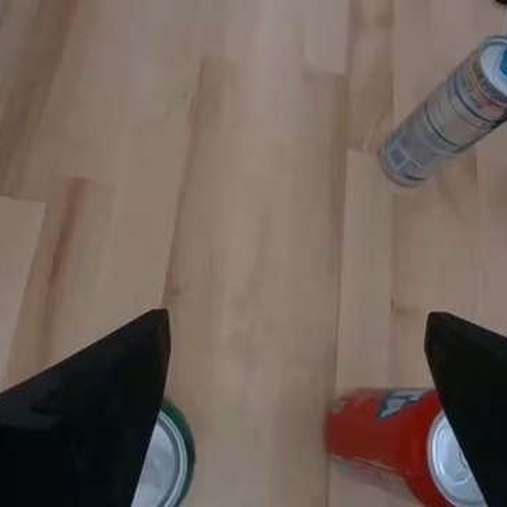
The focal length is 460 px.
[request] I'm trying to figure out the layout here. Is the blue-and-silver can located at x=495, y=82 on the left or the right of the red can located at x=392, y=438 in the photo?
Options: right | left
[reply] right
[request] With the blue-and-silver can located at x=495, y=82 as the fixed target, is the red can located at x=392, y=438 moved down or up in the image?
Options: down | up
[reply] up
